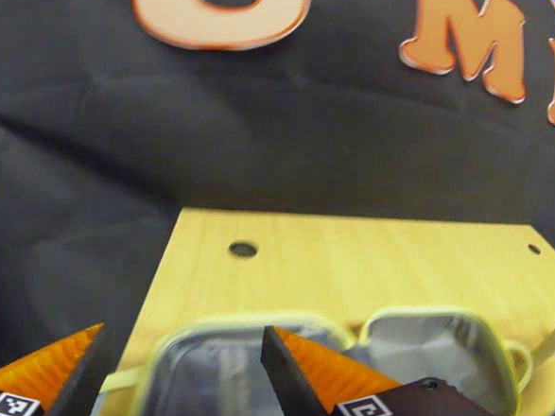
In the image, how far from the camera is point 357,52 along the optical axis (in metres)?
0.487

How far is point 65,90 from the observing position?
0.428 m

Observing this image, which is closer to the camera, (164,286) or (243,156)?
(164,286)

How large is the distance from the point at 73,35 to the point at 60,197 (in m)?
0.395

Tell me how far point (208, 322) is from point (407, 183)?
572mm

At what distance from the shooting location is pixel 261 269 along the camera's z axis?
1.729 ft

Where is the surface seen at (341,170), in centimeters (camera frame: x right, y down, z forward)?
(14.5, -9.1, 65.6)

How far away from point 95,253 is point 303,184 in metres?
0.521

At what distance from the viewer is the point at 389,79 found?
0.522 metres

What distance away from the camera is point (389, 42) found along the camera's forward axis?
475mm

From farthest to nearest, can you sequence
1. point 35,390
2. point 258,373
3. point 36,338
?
point 36,338 → point 258,373 → point 35,390

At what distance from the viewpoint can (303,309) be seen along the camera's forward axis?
446 mm

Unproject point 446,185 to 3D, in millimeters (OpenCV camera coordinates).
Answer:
(441, -63, 687)

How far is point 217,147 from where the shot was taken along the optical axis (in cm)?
59.2

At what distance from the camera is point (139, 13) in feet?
1.273

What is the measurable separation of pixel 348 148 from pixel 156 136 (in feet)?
1.296

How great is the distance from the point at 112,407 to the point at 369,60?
0.713 m

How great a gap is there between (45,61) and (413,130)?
0.756 m

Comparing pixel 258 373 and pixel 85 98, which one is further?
pixel 85 98

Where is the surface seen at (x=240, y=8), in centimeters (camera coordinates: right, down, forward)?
(-3.2, -38.1, 40.9)

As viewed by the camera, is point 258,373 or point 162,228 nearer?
point 258,373

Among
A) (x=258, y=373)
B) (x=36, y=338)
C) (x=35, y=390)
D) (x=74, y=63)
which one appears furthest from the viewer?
(x=36, y=338)

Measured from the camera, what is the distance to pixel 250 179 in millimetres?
655
